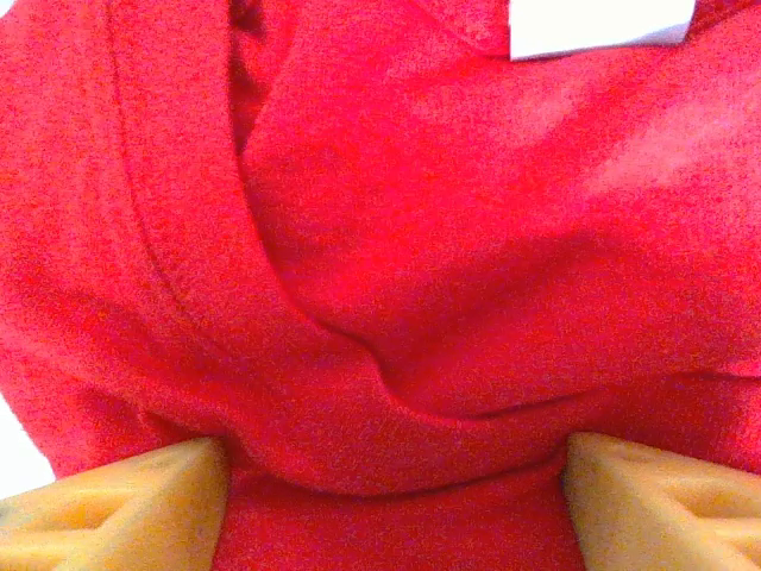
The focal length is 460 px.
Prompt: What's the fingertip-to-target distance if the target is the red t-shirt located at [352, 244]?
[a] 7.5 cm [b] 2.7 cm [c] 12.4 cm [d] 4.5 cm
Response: d

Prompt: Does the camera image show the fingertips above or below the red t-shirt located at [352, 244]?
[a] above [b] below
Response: b

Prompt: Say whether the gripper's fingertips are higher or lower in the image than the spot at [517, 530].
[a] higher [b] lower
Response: a

